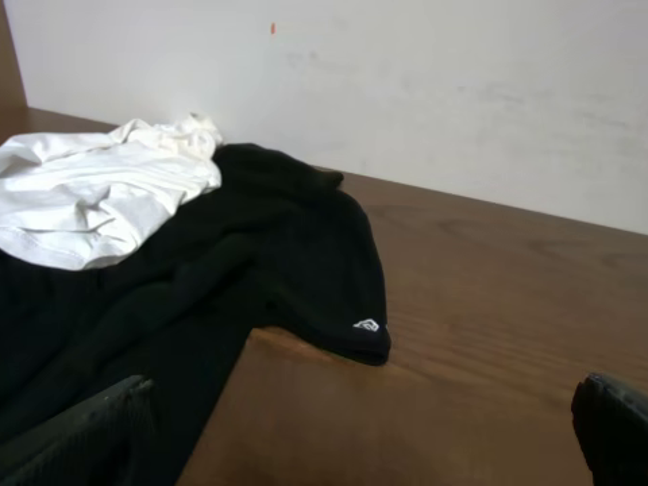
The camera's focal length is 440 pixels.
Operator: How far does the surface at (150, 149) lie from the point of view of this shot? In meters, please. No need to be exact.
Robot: 0.55m.
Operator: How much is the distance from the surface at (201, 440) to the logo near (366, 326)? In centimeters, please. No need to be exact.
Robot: 14cm.
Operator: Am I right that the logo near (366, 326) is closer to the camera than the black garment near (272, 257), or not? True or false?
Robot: True.
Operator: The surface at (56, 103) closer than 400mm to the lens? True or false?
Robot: False.
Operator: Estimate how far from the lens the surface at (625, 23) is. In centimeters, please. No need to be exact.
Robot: 46cm.
